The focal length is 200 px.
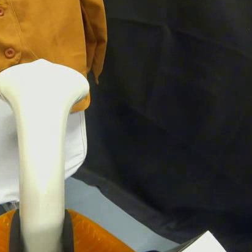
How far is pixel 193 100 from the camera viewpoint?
1.993 ft

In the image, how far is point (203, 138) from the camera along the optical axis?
2.049 ft

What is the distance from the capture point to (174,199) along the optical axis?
2.515 feet

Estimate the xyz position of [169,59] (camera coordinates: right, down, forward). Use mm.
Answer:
(156, -237, 611)

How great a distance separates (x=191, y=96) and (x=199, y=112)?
0.060m

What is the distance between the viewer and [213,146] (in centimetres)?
60.7

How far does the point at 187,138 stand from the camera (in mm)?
665

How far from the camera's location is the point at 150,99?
2.357 ft

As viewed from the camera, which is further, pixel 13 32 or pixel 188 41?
pixel 188 41

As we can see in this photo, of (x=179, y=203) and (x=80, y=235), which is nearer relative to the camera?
(x=80, y=235)

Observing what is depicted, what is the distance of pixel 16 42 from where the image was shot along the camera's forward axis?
9.45 inches

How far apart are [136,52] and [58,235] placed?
69.5cm

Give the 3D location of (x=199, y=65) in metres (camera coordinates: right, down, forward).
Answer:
(0.238, -0.197, 0.551)

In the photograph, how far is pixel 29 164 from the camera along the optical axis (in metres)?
0.114

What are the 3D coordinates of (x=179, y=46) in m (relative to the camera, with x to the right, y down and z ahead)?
(0.187, -0.268, 0.568)

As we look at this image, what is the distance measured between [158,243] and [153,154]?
0.609m

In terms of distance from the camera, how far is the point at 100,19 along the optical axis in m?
0.358

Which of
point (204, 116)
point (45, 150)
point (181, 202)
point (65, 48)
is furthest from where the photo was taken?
point (181, 202)

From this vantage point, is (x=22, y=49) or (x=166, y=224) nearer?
(x=22, y=49)

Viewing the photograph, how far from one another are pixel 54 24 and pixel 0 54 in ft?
0.357

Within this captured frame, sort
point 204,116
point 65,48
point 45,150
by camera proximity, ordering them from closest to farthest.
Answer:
point 45,150, point 65,48, point 204,116

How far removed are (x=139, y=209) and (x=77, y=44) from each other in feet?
2.941

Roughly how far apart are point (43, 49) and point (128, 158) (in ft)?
2.304
